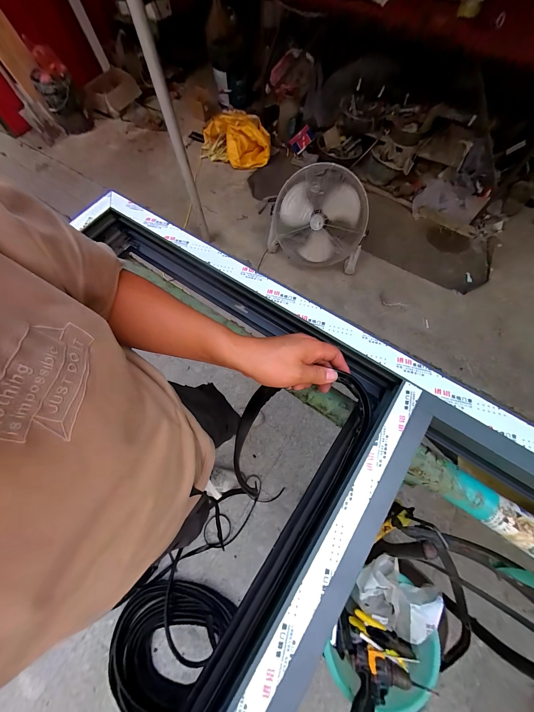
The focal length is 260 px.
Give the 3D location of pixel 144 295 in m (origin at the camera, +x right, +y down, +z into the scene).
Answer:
(-0.165, -0.081, 0.346)

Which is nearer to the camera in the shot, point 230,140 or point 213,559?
point 213,559

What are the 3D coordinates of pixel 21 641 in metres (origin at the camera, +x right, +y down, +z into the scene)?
(-0.194, 0.226, 0.203)

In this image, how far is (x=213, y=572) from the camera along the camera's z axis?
3.877 feet

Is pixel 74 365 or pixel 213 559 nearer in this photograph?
pixel 74 365

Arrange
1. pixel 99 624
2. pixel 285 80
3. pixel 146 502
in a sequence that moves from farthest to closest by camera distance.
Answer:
1. pixel 285 80
2. pixel 99 624
3. pixel 146 502

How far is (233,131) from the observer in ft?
5.955

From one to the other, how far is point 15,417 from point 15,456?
0.084 feet

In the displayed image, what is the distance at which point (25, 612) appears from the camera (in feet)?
0.639

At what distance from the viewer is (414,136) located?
5.759ft

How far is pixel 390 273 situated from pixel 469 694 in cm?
202.1

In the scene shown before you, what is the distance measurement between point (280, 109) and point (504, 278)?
6.461ft

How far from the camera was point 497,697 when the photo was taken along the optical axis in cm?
105.3

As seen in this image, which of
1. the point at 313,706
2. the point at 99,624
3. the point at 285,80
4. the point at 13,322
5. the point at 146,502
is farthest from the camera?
the point at 285,80

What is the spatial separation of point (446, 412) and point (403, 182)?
2.295 metres

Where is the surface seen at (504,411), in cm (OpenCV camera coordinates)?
(30.1, 7.0, 32.4)

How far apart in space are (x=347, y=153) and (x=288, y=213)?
891 millimetres

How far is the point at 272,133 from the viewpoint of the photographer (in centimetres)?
194.0

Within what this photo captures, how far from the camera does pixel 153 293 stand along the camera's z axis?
0.352 meters

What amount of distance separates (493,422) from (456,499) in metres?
0.131

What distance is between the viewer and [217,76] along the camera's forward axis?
1.837 metres

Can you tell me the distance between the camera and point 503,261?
1814 mm
